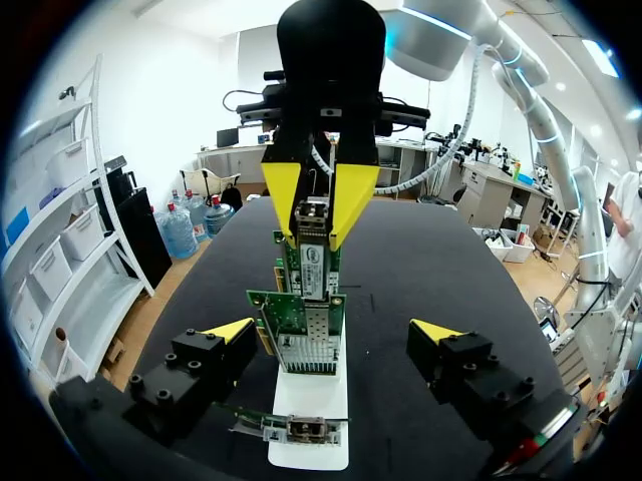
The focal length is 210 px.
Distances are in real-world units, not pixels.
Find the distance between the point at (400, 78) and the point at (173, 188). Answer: 3.14 m
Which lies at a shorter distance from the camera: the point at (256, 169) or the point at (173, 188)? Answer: the point at (173, 188)
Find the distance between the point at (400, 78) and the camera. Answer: 2.06 m
